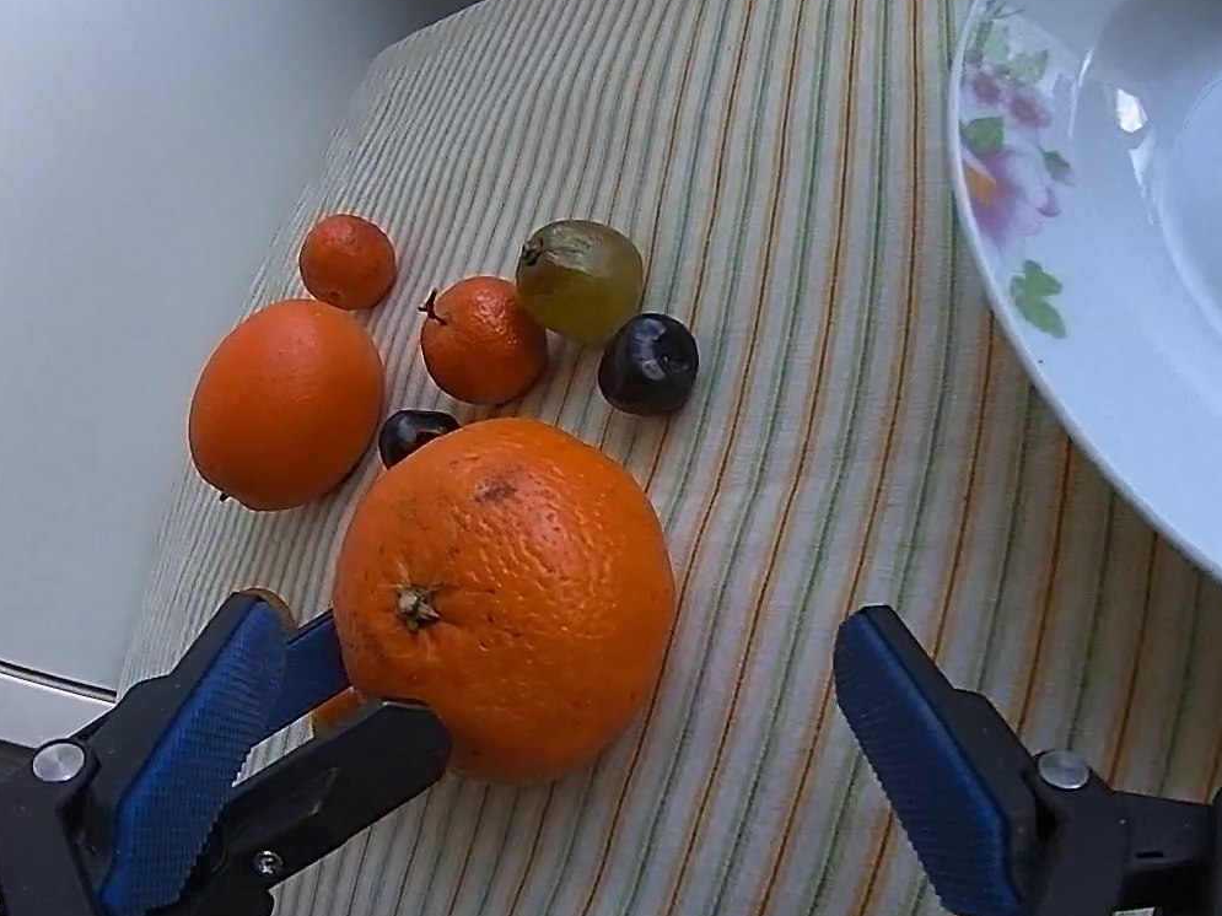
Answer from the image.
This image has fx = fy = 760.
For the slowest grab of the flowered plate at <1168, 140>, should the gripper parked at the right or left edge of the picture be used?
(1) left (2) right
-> (1) left
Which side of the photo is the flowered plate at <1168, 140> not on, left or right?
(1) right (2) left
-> (2) left
